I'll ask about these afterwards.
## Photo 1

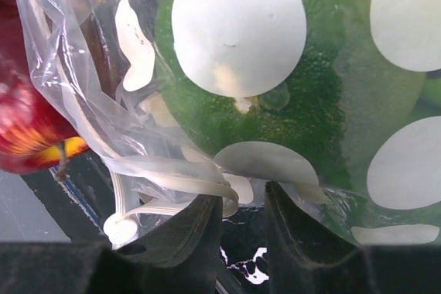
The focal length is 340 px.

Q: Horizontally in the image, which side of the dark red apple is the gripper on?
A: right
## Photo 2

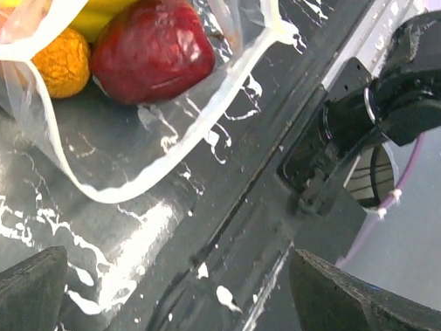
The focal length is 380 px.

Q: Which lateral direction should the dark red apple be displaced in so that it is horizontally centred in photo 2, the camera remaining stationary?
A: right
